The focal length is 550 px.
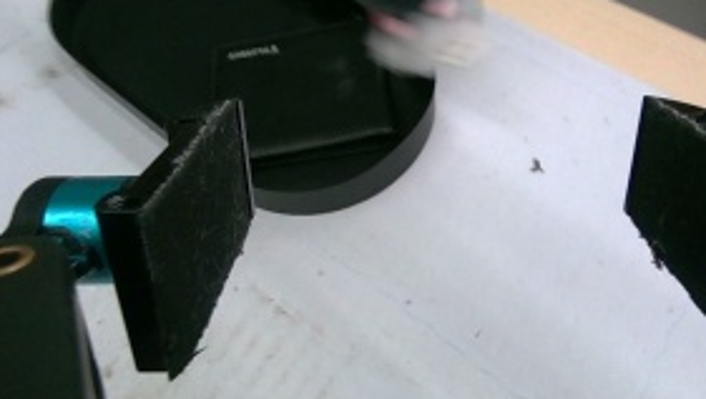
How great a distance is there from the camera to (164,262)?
0.077m

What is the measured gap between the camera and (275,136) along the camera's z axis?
0.320 meters

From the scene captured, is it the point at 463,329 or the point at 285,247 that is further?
the point at 285,247

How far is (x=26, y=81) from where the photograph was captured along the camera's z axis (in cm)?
39.4

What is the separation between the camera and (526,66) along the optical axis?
1.120 ft

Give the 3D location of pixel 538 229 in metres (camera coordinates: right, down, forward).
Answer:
(0.100, 0.016, 0.289)

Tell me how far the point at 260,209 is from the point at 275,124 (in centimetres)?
5.1

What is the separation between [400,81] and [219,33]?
0.146 m

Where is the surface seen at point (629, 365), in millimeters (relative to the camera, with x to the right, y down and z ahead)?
(130, 78, 251)

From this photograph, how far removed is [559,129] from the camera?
1.036 ft

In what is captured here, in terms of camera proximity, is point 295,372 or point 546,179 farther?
point 546,179

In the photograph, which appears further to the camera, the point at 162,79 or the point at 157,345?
the point at 162,79

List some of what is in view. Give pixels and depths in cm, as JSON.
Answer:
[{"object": "box", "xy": [297, 94], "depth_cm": 33.1}]

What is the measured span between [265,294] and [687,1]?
1308mm

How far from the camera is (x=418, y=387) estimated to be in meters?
0.262

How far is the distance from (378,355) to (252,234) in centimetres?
9.7

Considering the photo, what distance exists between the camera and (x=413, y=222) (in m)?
0.301

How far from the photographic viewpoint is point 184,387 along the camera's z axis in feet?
0.914
